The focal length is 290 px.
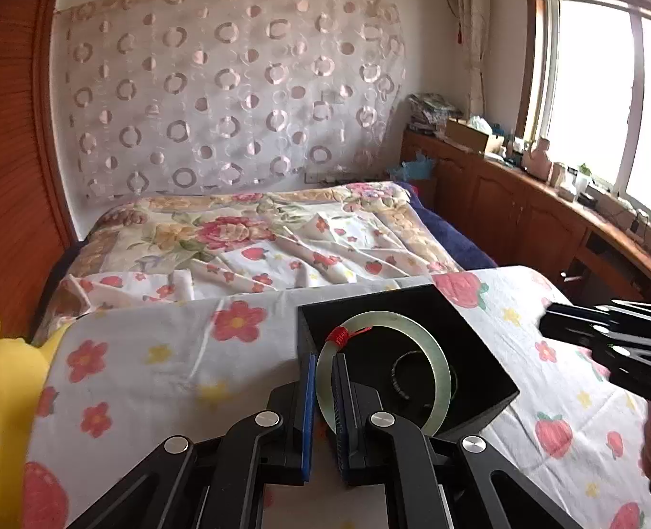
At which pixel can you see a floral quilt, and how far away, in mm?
[247, 236], 957 mm

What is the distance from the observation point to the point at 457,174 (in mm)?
1637

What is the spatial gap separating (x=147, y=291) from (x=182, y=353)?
550mm

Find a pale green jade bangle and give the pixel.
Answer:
[424, 346]

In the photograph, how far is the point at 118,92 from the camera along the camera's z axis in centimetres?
124.5

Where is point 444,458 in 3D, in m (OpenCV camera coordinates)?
(0.032, 0.051, 0.061)

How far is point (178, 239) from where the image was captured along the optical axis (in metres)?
0.896

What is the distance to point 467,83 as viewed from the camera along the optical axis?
5.396ft

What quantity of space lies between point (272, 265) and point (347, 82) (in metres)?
1.543

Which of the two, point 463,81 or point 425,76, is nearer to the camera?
point 463,81

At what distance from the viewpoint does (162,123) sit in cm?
148.6

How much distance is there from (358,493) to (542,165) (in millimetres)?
1756

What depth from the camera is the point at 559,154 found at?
1.305 m

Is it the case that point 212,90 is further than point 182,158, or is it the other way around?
point 182,158

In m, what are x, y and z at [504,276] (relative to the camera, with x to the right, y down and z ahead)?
(0.267, 0.013, 0.381)

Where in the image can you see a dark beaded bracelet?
[401,369]

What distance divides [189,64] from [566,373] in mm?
2052

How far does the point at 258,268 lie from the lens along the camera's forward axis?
31.69 inches

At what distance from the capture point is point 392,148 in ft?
6.863

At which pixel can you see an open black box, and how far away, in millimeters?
(478, 340), 199 millimeters
